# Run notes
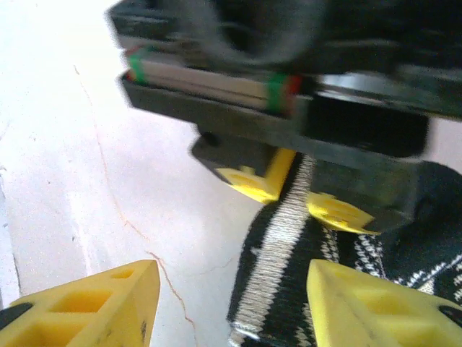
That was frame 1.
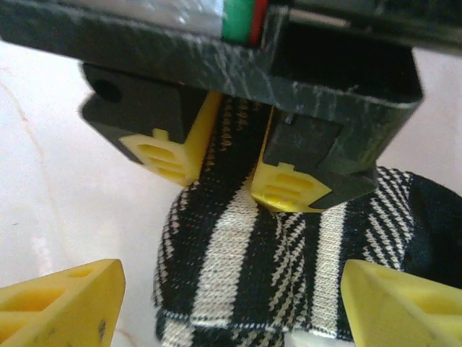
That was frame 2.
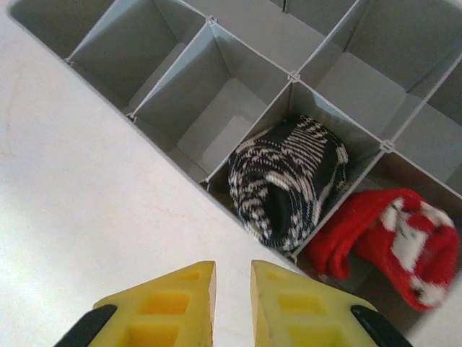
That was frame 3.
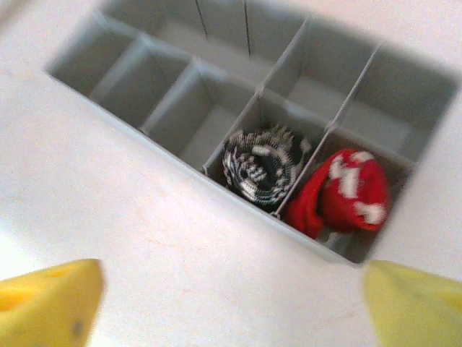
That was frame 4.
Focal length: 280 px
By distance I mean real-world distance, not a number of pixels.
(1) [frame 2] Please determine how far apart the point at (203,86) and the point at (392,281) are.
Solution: Roughly 7.1 centimeters in a straight line.
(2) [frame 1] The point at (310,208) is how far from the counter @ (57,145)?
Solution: About 14.1 centimeters apart.
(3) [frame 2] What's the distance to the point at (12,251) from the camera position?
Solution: Roughly 12.6 centimeters from the viewpoint.
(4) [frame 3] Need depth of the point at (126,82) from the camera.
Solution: The point at (126,82) sits about 23.3 centimeters away.
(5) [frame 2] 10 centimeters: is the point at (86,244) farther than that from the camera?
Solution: Yes.
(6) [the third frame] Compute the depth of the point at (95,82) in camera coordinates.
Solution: About 18.8 centimeters.
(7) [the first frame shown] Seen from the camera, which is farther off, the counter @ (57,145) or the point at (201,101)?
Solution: Farther: the counter @ (57,145)
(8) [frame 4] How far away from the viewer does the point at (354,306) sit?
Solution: Looks like 23.7 centimeters.
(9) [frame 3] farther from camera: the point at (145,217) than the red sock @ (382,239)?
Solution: Yes.
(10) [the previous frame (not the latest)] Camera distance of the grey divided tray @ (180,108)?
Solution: Close to 20.6 centimeters.
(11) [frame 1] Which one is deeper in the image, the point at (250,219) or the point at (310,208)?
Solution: The point at (250,219) sits farther back.
